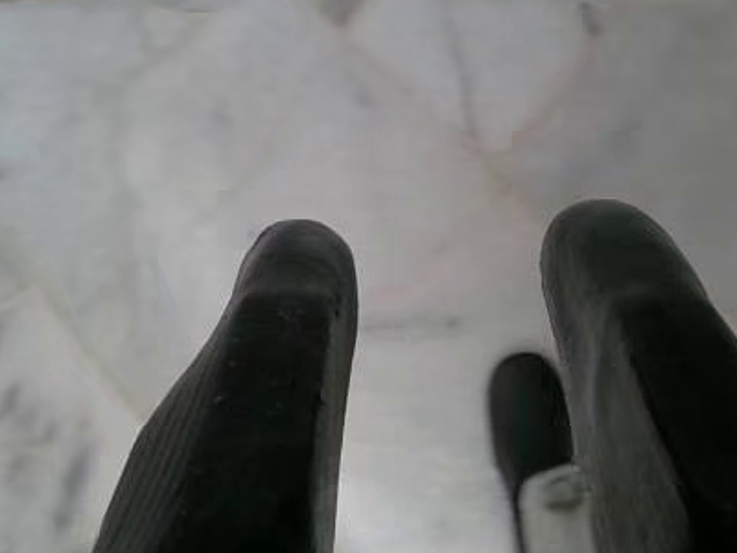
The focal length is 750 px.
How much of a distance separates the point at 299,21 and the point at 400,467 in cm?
41.8

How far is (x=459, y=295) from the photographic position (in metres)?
0.665

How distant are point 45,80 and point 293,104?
0.267 metres

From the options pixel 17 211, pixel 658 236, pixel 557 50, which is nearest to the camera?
pixel 658 236

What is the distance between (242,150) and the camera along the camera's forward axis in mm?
700

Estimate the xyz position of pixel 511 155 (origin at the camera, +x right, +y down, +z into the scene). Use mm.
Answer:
(128, -108, 660)

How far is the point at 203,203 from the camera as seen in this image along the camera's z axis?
27.77 inches

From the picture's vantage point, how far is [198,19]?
0.713 m

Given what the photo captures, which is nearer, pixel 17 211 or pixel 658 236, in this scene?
pixel 658 236

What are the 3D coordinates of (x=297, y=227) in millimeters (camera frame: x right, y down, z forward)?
(-9, -6, 91)

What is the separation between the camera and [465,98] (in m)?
0.668

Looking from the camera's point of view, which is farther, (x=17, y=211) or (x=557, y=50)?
(x=17, y=211)

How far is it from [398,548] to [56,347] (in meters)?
0.367

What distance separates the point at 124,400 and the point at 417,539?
0.294 m

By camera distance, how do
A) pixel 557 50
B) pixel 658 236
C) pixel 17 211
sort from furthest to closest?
pixel 17 211, pixel 557 50, pixel 658 236

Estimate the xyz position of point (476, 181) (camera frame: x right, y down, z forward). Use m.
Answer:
(0.097, -0.085, 0.665)

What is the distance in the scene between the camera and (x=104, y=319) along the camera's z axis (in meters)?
0.717

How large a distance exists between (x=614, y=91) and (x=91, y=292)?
518mm

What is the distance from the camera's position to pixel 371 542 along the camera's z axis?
67.3 cm

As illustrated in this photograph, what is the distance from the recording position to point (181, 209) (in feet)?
2.326

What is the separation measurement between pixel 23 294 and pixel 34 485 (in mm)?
179

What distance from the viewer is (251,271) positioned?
9.7cm
